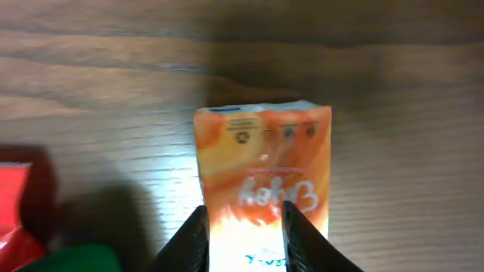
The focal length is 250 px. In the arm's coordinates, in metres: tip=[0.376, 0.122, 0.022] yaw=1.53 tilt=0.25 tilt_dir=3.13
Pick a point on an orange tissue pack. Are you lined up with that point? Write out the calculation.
Orange tissue pack: pixel (262, 140)
Where the gripper would land: (239, 220)
Offset right in the picture ≈ 0.009 m
Offset up in the picture ≈ 0.031 m
Picture right, in the arm's axes = (cos(yaw), sin(yaw)) = (cos(1.53), sin(1.53)) = (0.041, 0.999)
Picture up, in the arm's axes = (-sin(yaw), cos(yaw)) = (-0.999, 0.041)
Move = offset right × picture right + offset up × picture up = 0.009 × (0.041, 0.999) + 0.031 × (-0.999, 0.041) = (-0.031, 0.010) m
Goal = tip + move = (0.376, 0.122) + (-0.031, 0.010) = (0.345, 0.132) m
Distance to move = √((-0.031)² + 0.010²) = 0.033 m
Lined up (within 0.02 m)? 0.033 ≥ 0.02, so no
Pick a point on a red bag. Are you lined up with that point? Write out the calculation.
Red bag: pixel (20, 248)
Where the gripper would land: (239, 220)
Offset right in the picture ≈ -0.108 m
Offset up in the picture ≈ -0.026 m
Picture right, in the arm's axes = (cos(yaw), sin(yaw)) = (cos(1.53), sin(1.53)) = (0.041, 0.999)
Picture up, in the arm's axes = (-sin(yaw), cos(yaw)) = (-0.999, 0.041)
Move = offset right × picture right + offset up × picture up = -0.108 × (0.041, 0.999) + (-0.026) × (-0.999, 0.041) = (0.022, -0.109) m
Goal = tip + move = (0.376, 0.122) + (0.022, -0.109) = (0.398, 0.013) m
Distance to move = √(0.022² + (-0.109)²) = 0.111 m
Lined up (within 0.02 m)? 0.111 ≥ 0.02, so no
